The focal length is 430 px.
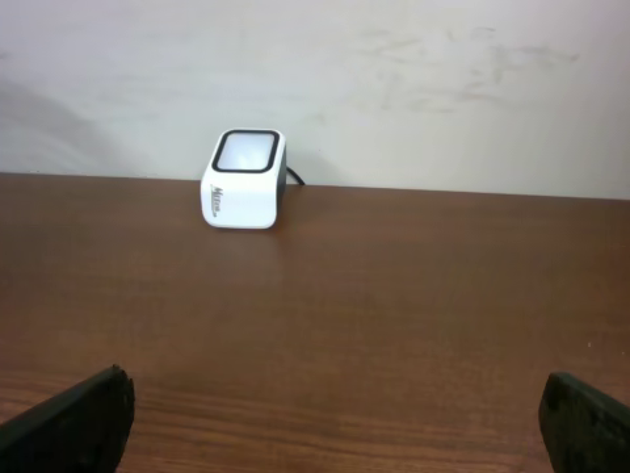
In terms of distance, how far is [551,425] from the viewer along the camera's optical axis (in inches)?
3.47

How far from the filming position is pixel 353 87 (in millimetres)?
567

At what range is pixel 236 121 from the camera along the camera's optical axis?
61.5 centimetres

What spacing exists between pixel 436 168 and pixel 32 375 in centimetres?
51.6

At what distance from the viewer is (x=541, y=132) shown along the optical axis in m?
0.555

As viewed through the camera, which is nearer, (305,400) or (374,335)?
(305,400)

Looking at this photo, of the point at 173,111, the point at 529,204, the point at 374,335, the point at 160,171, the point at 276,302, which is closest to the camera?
the point at 374,335

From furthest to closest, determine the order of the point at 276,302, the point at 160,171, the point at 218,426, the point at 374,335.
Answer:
the point at 160,171, the point at 276,302, the point at 374,335, the point at 218,426

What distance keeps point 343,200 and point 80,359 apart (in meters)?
0.362

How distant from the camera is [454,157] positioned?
59.1 centimetres

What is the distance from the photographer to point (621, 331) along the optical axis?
13.67 inches

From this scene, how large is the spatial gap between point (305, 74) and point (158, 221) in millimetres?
271

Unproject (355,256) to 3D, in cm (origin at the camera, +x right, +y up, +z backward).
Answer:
(4.4, -2.2, -45.8)

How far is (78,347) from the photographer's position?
1.149ft

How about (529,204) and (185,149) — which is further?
(185,149)

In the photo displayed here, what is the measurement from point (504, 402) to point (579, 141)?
16.62 inches

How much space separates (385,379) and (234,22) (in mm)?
477

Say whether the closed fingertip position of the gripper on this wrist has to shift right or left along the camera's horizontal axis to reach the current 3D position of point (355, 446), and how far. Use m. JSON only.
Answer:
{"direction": "right", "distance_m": 0.021}

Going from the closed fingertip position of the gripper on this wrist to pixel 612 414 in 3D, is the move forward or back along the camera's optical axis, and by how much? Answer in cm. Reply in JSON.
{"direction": "back", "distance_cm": 2.5}

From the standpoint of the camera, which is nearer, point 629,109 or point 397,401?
point 397,401

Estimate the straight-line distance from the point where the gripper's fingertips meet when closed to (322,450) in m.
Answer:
0.197

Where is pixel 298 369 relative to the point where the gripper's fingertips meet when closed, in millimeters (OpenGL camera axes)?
(-16, -66, -228)

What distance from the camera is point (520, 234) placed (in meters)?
0.495

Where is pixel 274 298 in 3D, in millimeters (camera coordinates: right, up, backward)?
(-37, -58, -400)

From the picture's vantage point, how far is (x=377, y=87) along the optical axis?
56.2 centimetres

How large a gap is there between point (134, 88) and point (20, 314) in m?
0.360

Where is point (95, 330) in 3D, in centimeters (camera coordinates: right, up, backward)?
(-18.6, -8.0, -36.9)
